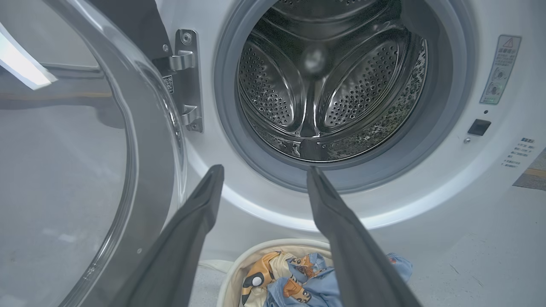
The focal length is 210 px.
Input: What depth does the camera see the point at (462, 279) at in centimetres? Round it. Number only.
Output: 58
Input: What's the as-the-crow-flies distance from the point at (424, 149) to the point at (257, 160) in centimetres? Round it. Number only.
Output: 25
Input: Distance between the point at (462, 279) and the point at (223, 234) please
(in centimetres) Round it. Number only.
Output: 71
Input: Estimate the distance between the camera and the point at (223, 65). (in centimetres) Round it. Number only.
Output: 26
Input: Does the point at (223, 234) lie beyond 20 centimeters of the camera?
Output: yes
